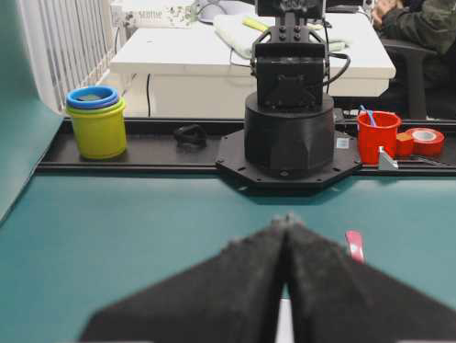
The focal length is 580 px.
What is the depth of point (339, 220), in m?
0.681
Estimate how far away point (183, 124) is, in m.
0.862
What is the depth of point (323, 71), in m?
0.700
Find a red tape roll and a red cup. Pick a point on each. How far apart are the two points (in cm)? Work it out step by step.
Red tape roll: at (424, 142), depth ≈ 82.4 cm
Red cup: at (376, 136), depth ≈ 79.4 cm
Offset in the image plane ≈ 7.2 cm
Depth offset = 82.4 - 79.4 = 3.0 cm
Distance = √(offset in the image plane² + depth offset²) = √(7.2² + 3.0²) = 7.8 cm
